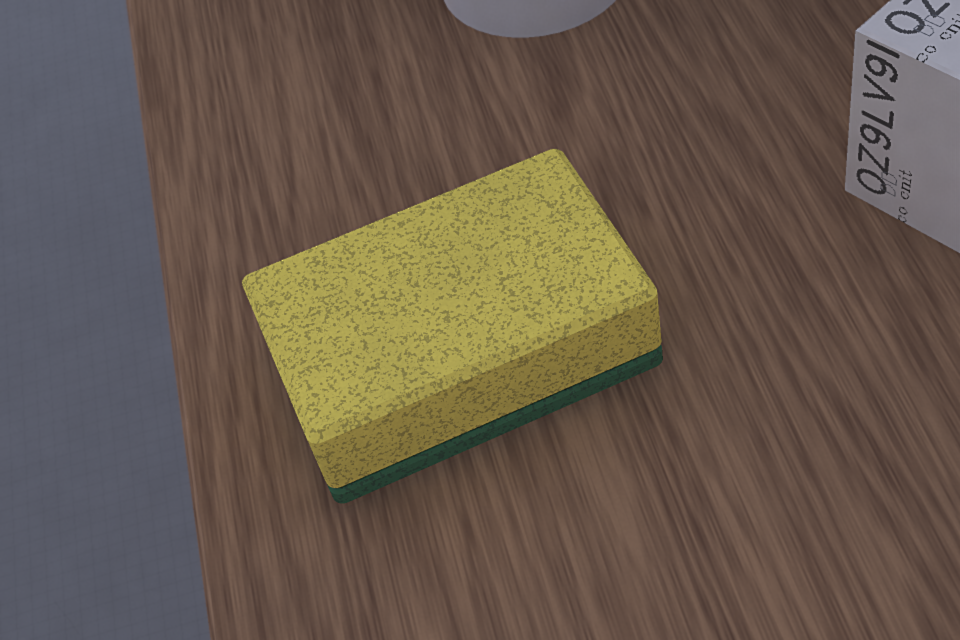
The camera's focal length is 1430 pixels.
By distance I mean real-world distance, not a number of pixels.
Between point (859, 552) and point (213, 255), the distance is 190mm.
Between point (319, 234) and the sponge near (455, 322), the distance is 78mm.
Between point (121, 88) and point (250, 291), the distance is 1184mm.
Between point (862, 616) and point (412, 279), the distance is 127mm.
By my estimate, the sponge near (455, 322) is 330mm from the camera.
From the viewpoint of this photo, point (862, 616) is 301mm away.
